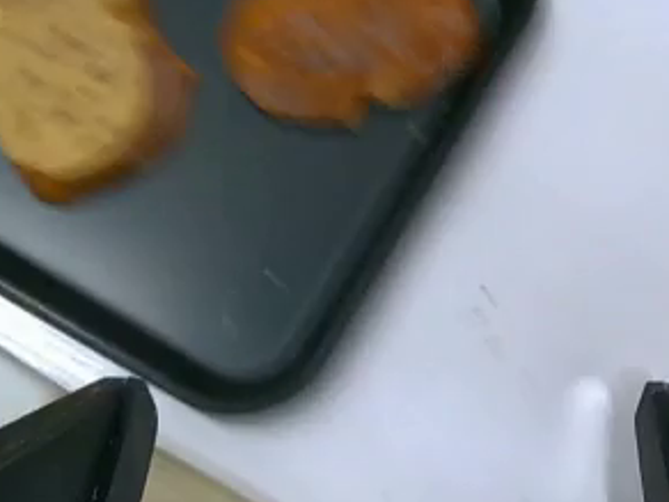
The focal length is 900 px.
proximity winner the spot at (56, 276) vs the spot at (115, 406)	The spot at (115, 406)
black tray pixel	(273, 230)
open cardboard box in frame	No
